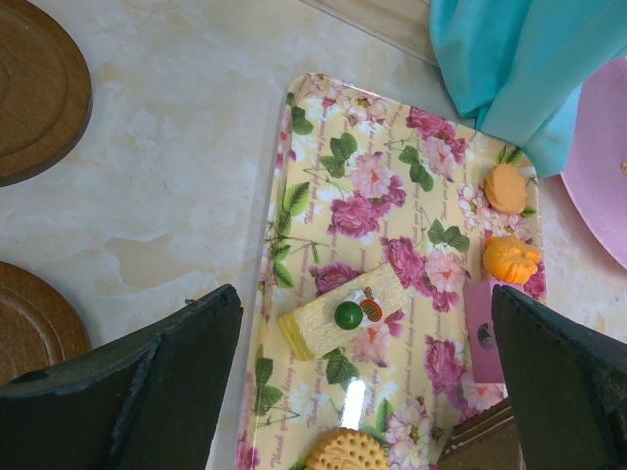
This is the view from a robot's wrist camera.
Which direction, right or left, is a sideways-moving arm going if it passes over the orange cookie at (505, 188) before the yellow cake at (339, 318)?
left

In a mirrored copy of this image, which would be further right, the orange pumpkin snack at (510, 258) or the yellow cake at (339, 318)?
the yellow cake

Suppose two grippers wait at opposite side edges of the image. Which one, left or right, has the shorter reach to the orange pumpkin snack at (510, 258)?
right

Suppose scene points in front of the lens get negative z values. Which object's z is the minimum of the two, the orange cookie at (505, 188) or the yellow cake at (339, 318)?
the orange cookie

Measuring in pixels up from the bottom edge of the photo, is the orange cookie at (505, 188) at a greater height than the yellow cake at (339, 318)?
yes

